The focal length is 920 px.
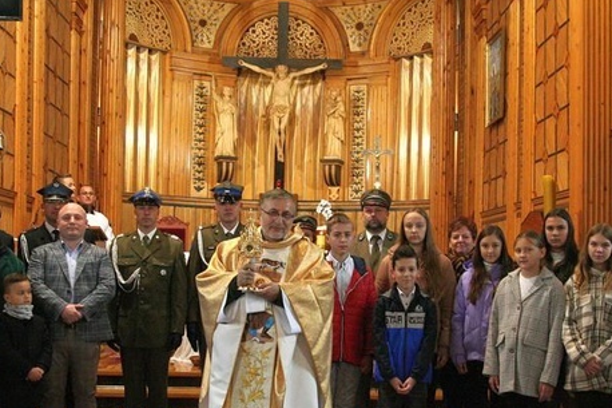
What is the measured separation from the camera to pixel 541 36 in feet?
34.6

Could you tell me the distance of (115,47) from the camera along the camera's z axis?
14.2 metres

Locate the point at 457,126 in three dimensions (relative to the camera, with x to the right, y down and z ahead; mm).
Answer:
(2295, -1169, 13957)

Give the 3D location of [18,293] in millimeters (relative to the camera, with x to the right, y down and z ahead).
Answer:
(-1756, 546, 5581)

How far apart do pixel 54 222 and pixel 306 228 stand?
78.4 inches

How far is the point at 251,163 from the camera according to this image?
1555 centimetres

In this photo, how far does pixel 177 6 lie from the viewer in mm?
15517

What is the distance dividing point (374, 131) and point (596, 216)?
7432mm

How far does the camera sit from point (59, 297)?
19.7 ft

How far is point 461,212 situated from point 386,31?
370cm

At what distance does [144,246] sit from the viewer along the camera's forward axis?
21.6 ft

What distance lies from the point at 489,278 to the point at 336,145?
383 inches

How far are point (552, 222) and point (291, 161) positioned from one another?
33.3ft

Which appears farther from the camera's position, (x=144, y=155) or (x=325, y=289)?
(x=144, y=155)

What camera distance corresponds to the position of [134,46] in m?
14.9

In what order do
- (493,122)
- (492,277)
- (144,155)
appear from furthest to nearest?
1. (144,155)
2. (493,122)
3. (492,277)

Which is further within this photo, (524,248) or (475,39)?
(475,39)

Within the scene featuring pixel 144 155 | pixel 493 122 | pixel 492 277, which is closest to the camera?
pixel 492 277

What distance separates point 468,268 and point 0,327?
3.00m

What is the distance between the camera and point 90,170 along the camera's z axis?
13.6m

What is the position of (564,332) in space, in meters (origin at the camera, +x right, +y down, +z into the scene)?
(1.49, 0.74, 5.26)

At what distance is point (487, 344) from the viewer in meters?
5.54

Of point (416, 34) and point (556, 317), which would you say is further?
point (416, 34)
